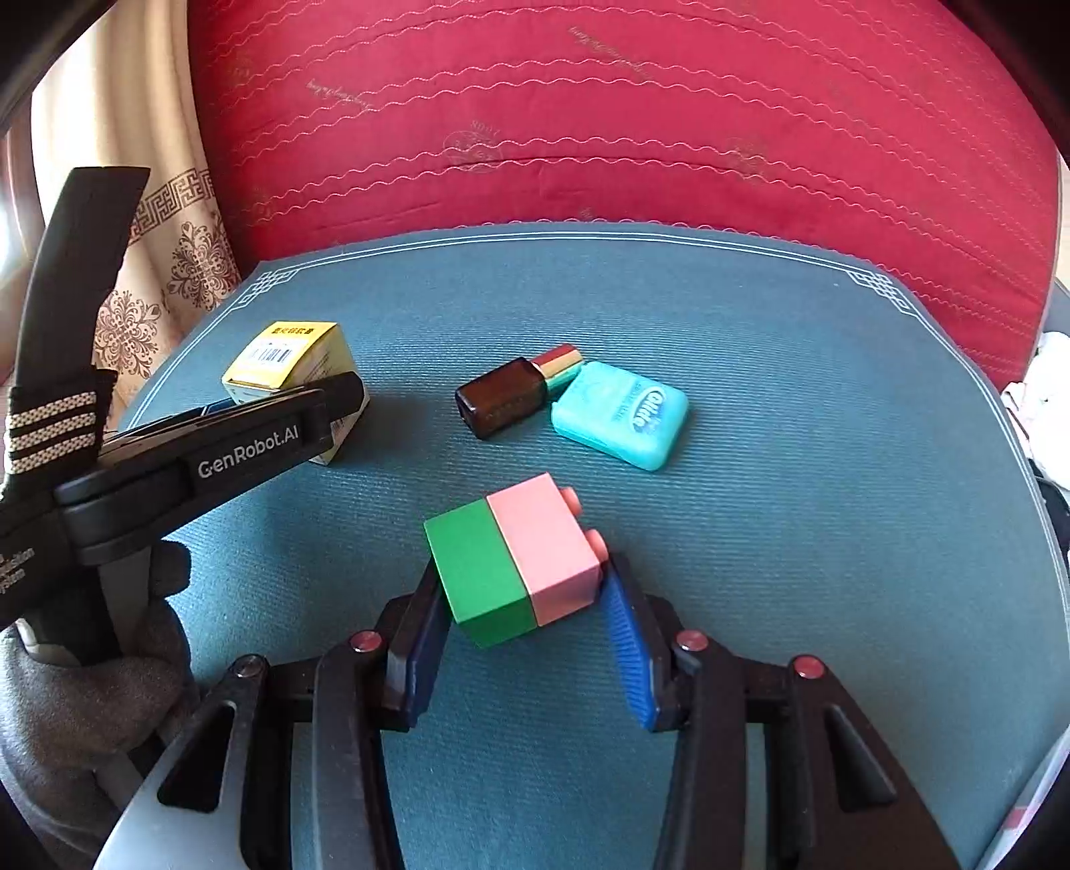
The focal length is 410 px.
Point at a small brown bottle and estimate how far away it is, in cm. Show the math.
Pixel: (507, 395)
Edge pixels: (462, 418), (582, 356)
Span in pixels = sqrt((582 - 462)^2 + (418 - 356)^2) = 135 px
Physical span: about 6.0 cm
Distance from the camera = focal length * physical span / span in pixels = 410 * 6.0 / 135 = 18.2 cm
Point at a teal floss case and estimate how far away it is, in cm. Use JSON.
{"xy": [621, 415], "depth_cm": 15.6}
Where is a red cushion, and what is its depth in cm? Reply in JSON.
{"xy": [602, 120], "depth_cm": 32.4}
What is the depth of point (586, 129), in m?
0.333
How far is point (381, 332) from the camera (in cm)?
25.0
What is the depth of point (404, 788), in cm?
9.2
